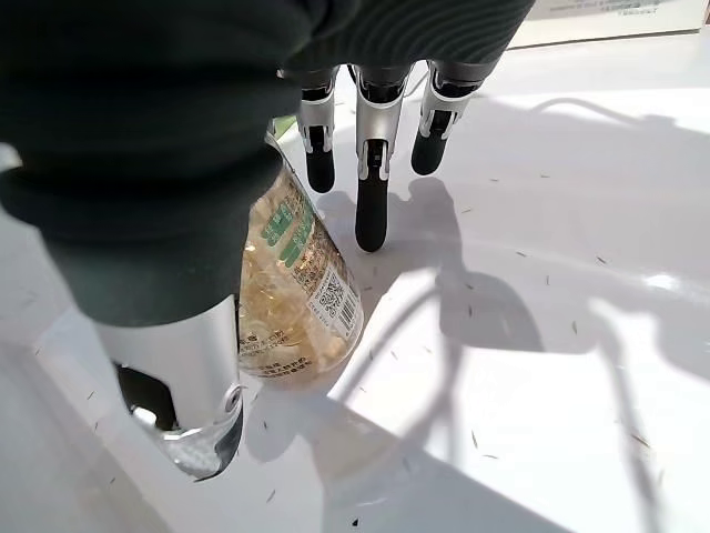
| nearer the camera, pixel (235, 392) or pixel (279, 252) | Pixel (235, 392). |
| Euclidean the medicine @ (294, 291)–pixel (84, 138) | 2.7 in. |
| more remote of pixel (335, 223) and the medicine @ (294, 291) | Pixel (335, 223). |
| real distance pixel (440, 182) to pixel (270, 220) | 3.7 in. |
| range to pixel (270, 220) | 3.6 in. |
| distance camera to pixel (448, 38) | 2.9 in. |
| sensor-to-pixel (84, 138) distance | 1.6 in. |
